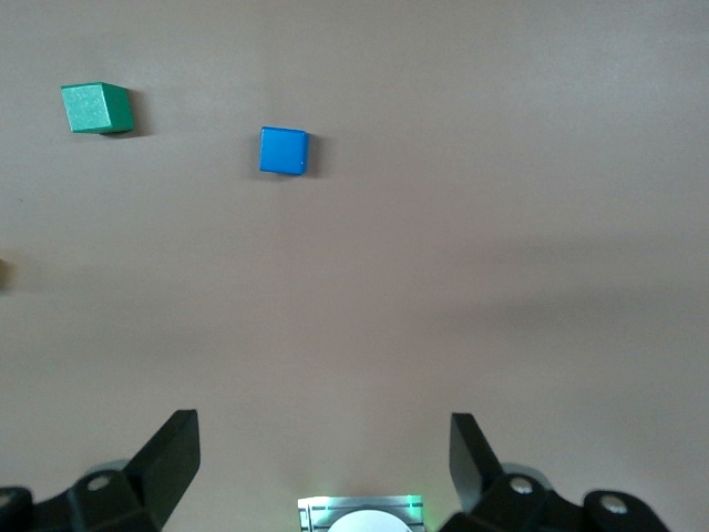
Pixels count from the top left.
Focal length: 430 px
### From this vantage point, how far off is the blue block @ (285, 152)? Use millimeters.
488

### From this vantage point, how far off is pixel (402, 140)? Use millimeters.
527

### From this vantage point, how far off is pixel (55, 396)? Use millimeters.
627

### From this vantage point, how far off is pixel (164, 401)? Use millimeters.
626

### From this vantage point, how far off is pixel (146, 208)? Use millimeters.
555

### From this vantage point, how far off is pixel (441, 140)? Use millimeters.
527

